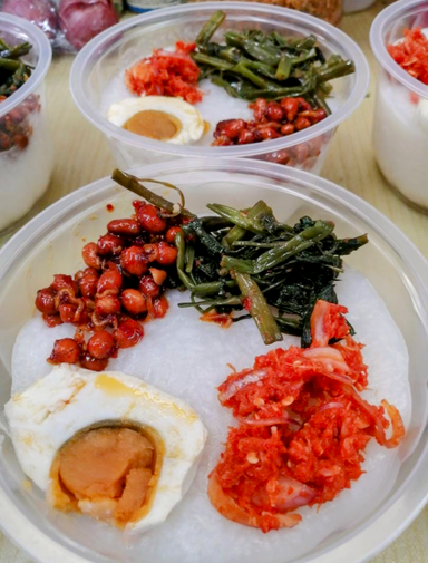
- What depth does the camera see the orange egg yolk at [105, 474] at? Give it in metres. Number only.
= 0.223
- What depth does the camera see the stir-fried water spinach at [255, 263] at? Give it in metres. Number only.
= 0.268
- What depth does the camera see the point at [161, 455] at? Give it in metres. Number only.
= 0.229
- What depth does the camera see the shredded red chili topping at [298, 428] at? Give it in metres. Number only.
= 0.233
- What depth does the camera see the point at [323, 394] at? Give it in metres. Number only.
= 0.239
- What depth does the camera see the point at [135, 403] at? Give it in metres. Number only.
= 0.236
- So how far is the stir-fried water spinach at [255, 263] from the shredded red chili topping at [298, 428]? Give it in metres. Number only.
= 0.059
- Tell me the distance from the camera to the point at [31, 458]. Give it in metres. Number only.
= 0.228
